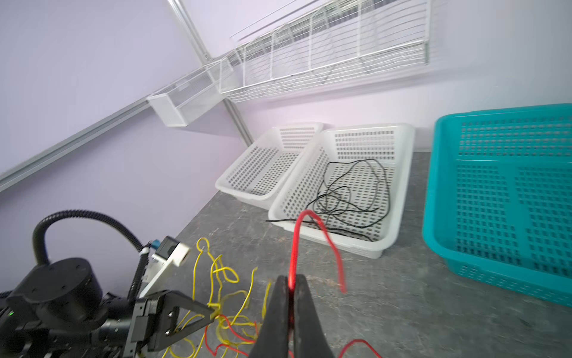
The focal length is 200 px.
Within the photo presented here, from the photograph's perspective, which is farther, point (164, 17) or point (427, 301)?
point (164, 17)

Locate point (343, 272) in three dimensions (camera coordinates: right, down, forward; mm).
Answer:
(109, 189, 402)

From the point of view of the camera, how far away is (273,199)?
52.5 cm

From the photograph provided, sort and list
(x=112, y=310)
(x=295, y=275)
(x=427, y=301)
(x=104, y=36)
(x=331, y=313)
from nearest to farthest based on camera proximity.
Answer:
(x=295, y=275) → (x=112, y=310) → (x=427, y=301) → (x=331, y=313) → (x=104, y=36)

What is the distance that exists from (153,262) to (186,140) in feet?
1.791

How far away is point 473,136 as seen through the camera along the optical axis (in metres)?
0.456

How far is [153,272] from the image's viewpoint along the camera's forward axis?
1.064ft

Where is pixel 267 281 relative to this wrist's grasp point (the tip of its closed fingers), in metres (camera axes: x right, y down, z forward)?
(-0.048, 0.182, 0.359)

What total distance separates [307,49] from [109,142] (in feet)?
2.120

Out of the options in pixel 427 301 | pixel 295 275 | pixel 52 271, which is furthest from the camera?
pixel 427 301

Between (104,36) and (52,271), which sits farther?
(104,36)

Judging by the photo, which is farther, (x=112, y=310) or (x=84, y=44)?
(x=84, y=44)

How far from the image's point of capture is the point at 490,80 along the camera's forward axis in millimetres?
435

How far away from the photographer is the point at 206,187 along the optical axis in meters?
0.861

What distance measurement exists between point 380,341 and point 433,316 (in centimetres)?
8.7

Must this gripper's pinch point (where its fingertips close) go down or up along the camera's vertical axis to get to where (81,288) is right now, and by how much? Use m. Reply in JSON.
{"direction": "down", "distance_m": 0.086}

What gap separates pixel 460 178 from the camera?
452 mm

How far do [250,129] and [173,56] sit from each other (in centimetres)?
39.1

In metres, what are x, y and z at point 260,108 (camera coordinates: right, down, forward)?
(-0.122, -0.253, 0.850)

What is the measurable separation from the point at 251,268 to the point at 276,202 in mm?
171

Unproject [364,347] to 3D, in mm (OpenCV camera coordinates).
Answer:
(117, 256, 313)

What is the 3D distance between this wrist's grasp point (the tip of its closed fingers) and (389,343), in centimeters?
32.5

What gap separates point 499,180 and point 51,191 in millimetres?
1063

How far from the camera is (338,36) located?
1.720 ft

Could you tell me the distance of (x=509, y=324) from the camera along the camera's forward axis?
273 millimetres

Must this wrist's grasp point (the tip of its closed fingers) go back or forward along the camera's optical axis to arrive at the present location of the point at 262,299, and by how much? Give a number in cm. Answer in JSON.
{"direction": "back", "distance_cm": 1.8}

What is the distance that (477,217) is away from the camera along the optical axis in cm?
38.0
